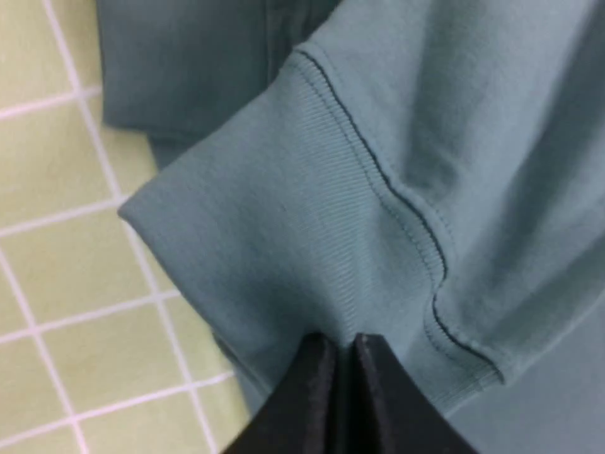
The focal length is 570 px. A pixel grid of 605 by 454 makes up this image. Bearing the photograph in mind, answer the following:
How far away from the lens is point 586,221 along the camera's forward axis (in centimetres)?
19.7

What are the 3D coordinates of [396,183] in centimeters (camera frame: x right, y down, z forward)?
(2.3, -1.1, 13.8)

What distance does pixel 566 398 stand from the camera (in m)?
0.23

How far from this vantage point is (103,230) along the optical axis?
20.9cm

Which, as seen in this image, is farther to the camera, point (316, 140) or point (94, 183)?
point (94, 183)

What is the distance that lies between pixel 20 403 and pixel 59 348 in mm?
27

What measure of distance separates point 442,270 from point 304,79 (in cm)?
5.8

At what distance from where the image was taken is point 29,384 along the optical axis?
0.22 m

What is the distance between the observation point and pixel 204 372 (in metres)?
0.22

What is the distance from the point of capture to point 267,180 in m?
0.13

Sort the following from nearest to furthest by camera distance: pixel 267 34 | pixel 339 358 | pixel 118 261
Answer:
pixel 339 358
pixel 267 34
pixel 118 261

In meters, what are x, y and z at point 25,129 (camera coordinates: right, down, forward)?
(-0.094, -0.033, 0.201)

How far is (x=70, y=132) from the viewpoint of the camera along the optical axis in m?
0.20

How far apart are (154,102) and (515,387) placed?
0.579 ft

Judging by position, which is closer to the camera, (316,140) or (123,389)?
(316,140)

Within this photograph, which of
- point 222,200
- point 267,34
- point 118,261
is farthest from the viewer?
point 118,261

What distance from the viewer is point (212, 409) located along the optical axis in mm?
226

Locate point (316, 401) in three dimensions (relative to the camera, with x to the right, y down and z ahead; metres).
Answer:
(0.002, 0.027, 0.087)

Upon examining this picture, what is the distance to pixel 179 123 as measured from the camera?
19.6 centimetres

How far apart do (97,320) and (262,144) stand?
4.76 inches

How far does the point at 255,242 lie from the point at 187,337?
0.337ft

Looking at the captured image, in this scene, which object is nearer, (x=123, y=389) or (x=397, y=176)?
(x=397, y=176)
